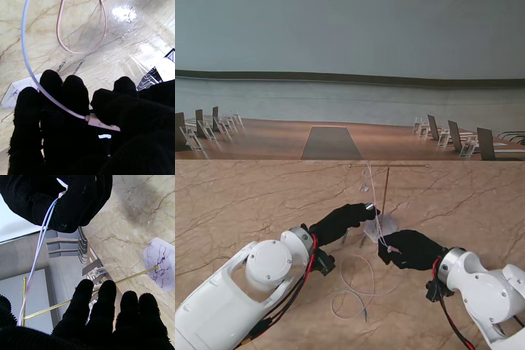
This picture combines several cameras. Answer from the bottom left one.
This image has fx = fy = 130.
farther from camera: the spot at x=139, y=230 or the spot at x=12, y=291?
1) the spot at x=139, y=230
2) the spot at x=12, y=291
2) the spot at x=12, y=291
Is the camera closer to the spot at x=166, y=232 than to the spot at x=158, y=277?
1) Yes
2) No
1) Yes
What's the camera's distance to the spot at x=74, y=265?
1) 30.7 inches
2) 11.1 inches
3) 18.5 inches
1) 30.7 inches
